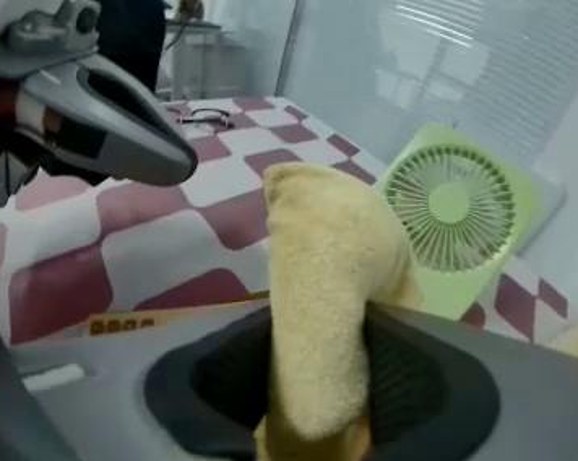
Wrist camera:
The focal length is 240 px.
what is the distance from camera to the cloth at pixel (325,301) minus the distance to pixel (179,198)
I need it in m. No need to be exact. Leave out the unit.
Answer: -0.15
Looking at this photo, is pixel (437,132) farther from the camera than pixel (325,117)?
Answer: no
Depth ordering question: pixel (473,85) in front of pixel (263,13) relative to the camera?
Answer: yes
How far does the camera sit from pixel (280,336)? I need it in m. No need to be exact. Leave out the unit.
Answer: 0.10
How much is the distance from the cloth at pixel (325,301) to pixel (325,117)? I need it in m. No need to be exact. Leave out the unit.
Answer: 0.98
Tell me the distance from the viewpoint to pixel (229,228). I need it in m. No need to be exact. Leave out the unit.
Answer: 0.23
